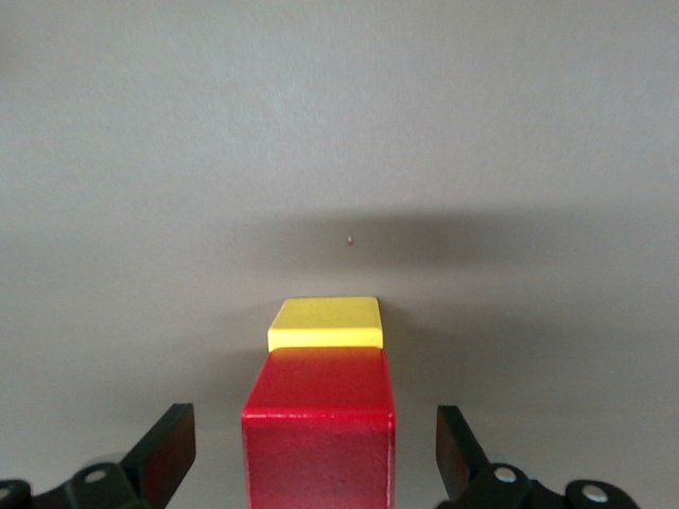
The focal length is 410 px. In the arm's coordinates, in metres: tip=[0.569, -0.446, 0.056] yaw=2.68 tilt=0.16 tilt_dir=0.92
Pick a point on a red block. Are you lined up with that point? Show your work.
Red block: pixel (318, 424)
Going straight down, the gripper lands at: (317, 414)
Error right in the image ~ 0.004 m
Error up in the image ~ 0.015 m (as if seen from straight overhead; perspective puts the point's pixel below the landing spot)
Image right, in the arm's axes = (cos(yaw), sin(yaw)) = (cos(2.68), sin(2.68)) = (-0.895, 0.445)
Image up, in the arm's axes = (-sin(yaw), cos(yaw)) = (-0.445, -0.895)
Move = error right * image right + error up * image up = 0.004 * (-0.895, 0.445) + 0.015 * (-0.445, -0.895) = (-0.010, -0.012) m
New position = tip + move = (0.569, -0.446) + (-0.010, -0.012) = (0.559, -0.458) m
Length of the move = sqrt((-0.010)**2 + (-0.012)**2) = 0.016 m
Lined up (within 0.02 m)? 0.016 < 0.02, so yes
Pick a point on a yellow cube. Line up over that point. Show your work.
Yellow cube: pixel (324, 323)
Going straight down, the gripper lands at: (317, 414)
Error right in the image ~ 0.001 m
Error up in the image ~ 0.027 m
Image right, in the arm's axes = (cos(yaw), sin(yaw)) = (cos(2.68), sin(2.68)) = (-0.895, 0.445)
Image up, in the arm's axes = (-sin(yaw), cos(yaw)) = (-0.445, -0.895)
Move = error right * image right + error up * image up = 0.001 * (-0.895, 0.445) + 0.027 * (-0.445, -0.895) = (-0.013, -0.024) m
New position = tip + move = (0.569, -0.446) + (-0.013, -0.024) = (0.556, -0.470) m
Length of the move = sqrt((-0.013)**2 + (-0.024)**2) = 0.027 m
Lined up to begin with (within 0.02 m)? 0.027 >= 0.02, so no
